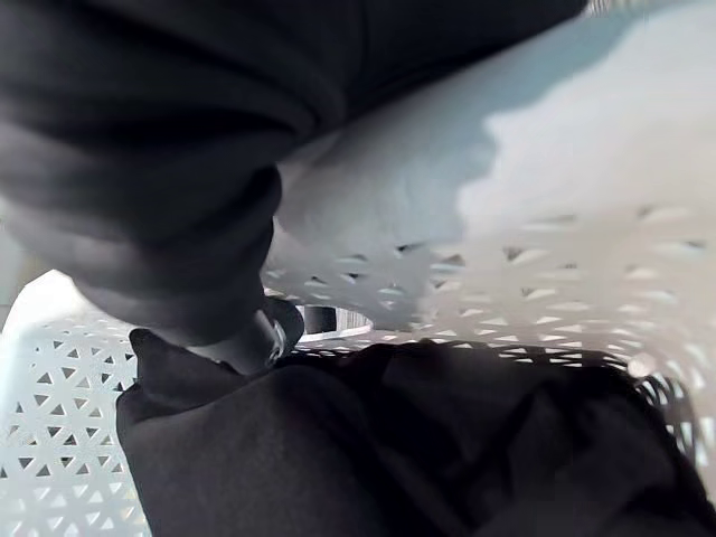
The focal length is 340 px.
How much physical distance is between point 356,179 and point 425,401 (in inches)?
4.64

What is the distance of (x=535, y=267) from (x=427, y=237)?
0.090ft

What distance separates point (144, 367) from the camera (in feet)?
0.602

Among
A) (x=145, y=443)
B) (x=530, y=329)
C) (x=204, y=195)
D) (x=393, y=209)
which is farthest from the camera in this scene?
(x=145, y=443)

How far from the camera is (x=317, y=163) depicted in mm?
66

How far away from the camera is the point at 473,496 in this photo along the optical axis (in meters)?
0.133

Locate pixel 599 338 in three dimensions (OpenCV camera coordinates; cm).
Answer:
(9.2, 2.0, 12.3)

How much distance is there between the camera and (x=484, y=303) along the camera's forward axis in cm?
10.2

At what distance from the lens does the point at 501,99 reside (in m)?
0.050

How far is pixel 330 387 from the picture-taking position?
5.84 inches

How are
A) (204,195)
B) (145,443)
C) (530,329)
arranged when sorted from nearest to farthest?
(204,195) → (530,329) → (145,443)

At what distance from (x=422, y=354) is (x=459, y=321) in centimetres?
4.4

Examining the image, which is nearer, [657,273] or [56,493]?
[657,273]

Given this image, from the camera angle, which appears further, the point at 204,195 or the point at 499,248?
the point at 499,248

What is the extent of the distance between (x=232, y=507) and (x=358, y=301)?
9.7cm

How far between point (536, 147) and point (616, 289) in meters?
0.054

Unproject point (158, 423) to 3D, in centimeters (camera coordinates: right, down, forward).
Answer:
(-9.3, 6.9, 16.7)

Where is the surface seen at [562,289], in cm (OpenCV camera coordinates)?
(5.5, 0.1, 8.7)

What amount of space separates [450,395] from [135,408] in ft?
0.523

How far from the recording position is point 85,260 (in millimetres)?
49

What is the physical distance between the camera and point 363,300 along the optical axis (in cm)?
11.4

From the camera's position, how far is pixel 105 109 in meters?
0.034

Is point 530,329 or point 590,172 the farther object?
point 530,329
